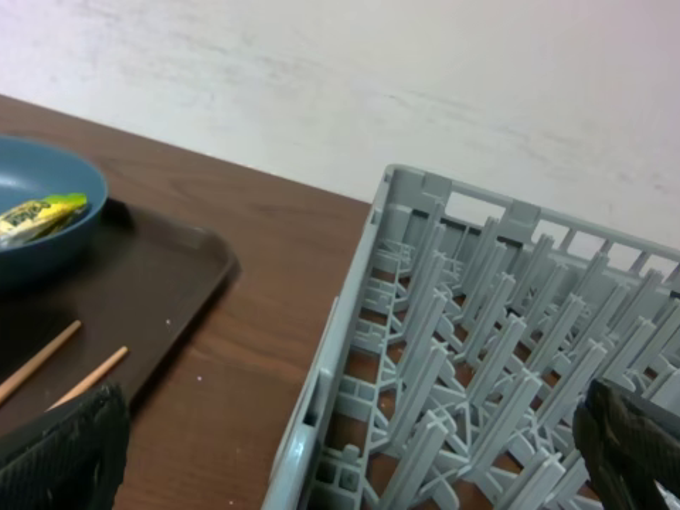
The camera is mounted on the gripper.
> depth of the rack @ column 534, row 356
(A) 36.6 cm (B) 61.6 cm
A
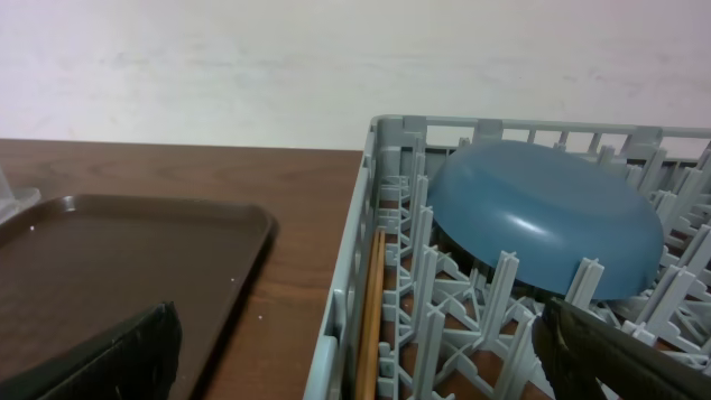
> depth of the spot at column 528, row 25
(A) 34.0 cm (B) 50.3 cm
B
